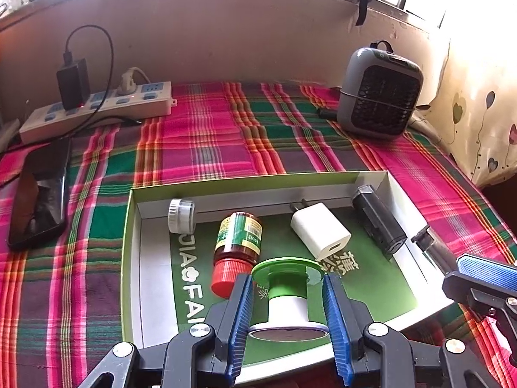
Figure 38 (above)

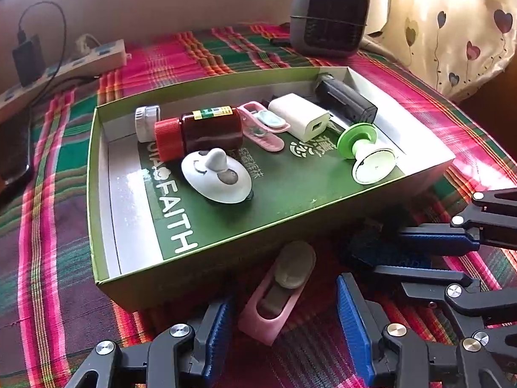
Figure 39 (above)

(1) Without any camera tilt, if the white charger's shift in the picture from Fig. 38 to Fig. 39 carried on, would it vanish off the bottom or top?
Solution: top
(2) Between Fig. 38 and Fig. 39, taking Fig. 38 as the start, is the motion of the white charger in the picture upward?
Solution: yes
